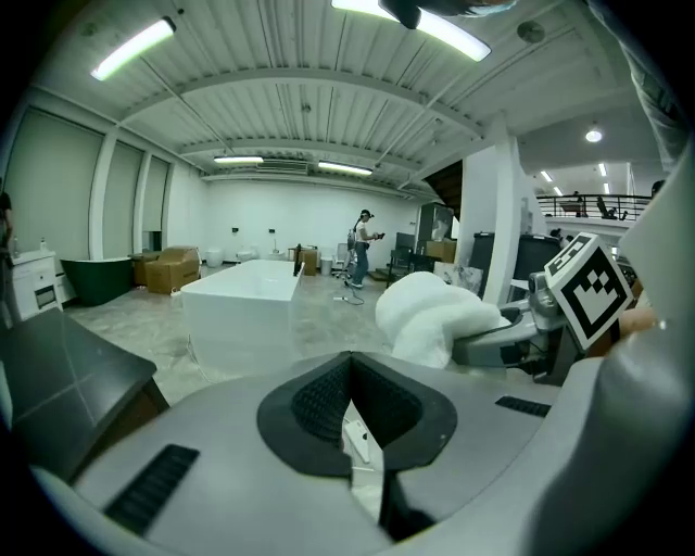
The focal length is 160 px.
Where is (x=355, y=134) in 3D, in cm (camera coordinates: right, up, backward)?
(12.3, 255.1, -250.1)

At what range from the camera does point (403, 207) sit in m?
5.00

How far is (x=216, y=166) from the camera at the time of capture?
11.289 ft

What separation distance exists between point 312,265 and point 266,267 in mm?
2142

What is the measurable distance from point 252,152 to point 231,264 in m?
3.15

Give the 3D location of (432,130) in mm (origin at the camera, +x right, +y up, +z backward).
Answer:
(1378, 2340, -2034)

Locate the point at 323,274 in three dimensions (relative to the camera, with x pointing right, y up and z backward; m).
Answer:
(-0.717, -0.038, -4.533)

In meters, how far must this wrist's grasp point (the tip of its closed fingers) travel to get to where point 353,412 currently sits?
0.99

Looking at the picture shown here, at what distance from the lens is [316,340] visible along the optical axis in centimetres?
146.9

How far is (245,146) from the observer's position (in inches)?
100.47

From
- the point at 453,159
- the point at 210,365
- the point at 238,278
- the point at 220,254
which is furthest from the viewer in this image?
the point at 220,254

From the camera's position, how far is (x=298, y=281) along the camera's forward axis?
4.438ft

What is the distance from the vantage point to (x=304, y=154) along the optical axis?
3.34m

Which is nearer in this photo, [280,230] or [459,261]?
[459,261]

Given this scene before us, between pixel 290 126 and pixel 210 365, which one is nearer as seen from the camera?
pixel 210 365

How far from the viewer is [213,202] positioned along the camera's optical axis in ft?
12.87

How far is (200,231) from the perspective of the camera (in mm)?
3784

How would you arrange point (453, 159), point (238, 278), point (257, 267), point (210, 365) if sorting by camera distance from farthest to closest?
point (453, 159) → point (257, 267) → point (238, 278) → point (210, 365)

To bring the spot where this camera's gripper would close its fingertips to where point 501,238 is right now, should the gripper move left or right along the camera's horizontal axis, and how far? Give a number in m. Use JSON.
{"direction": "right", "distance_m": 1.838}

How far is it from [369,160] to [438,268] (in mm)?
2953

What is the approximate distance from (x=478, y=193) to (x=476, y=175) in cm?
33.3

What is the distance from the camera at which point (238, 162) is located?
11.184 feet

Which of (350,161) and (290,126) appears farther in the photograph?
(350,161)

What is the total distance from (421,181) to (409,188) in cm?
53.3

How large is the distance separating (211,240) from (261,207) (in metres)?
1.89

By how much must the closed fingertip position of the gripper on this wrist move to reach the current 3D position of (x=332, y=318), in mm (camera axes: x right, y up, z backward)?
(-203, -505, -1843)

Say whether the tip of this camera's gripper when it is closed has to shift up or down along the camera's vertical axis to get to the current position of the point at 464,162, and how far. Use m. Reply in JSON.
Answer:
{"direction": "up", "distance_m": 2.013}
